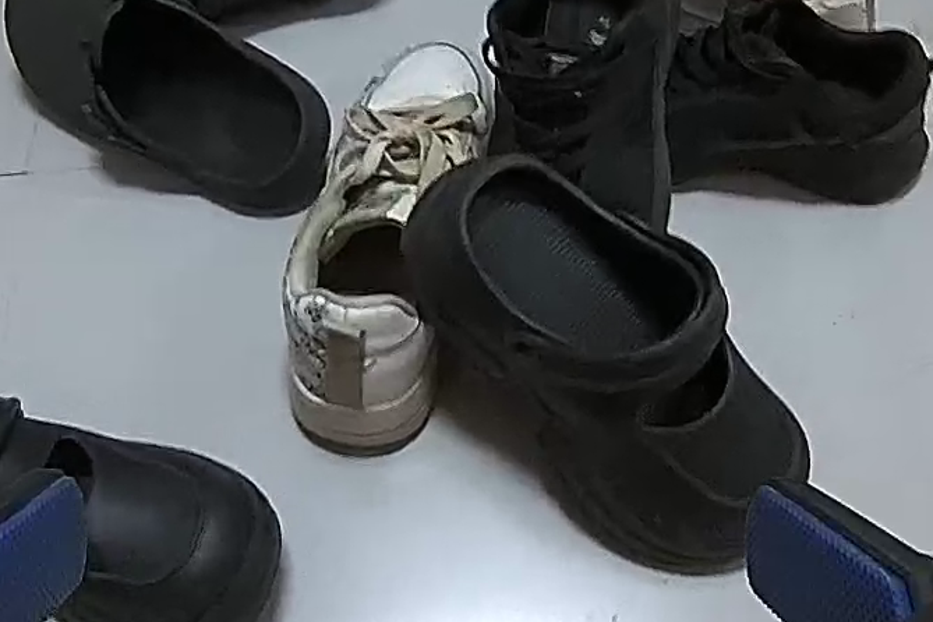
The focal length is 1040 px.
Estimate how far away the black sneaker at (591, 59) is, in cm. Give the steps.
Physical span ≈ 10.9 cm
Endpoints: (485, 54), (669, 64)
Apparent span = √((669 - 485)² + (64 - 54)²) = 184 px
Distance from the camera = focal length × physical span / apparent span = 1040 × 10.9 / 184 = 61.6 cm
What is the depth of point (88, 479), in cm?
50.1
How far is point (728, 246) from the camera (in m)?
0.670
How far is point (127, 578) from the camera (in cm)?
47.7
